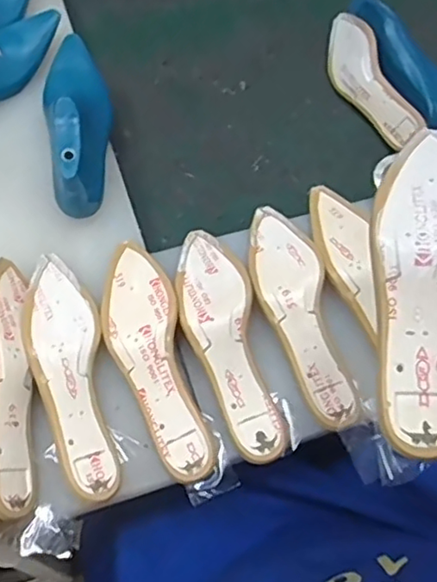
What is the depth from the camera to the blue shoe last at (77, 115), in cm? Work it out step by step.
Edge pixels: (67, 35), (91, 215)
Actual size across the line of sight: about 21.8 cm
Size in the image = sqrt((91 - 67)^2 + (215 - 35)^2) = 182 px
Focal length: about 610 px
Depth = focal length * actual size / size in the image = 610 * 21.8 / 182 = 73.1 cm
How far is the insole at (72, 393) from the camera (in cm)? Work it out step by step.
Edge pixels: (50, 254), (86, 500)
Actual size across the line of sight: about 24.6 cm
Size in the image = sqrt((86 - 50)^2 + (500 - 254)^2) = 249 px
Depth = focal length * actual size / size in the image = 610 * 24.6 / 249 = 60.3 cm
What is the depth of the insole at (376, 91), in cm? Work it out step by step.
Edge pixels: (333, 21), (404, 146)
Actual size across the line of sight: about 20.3 cm
Size in the image = sqrt((404 - 333)^2 + (146 - 21)^2) = 144 px
Depth = focal length * actual size / size in the image = 610 * 20.3 / 144 = 86.0 cm
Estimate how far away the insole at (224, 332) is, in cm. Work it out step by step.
Edge pixels: (196, 231), (257, 463)
Actual size across the line of sight: about 24.3 cm
Size in the image = sqrt((257 - 196)^2 + (463 - 231)^2) = 240 px
Depth = focal length * actual size / size in the image = 610 * 24.3 / 240 = 61.8 cm
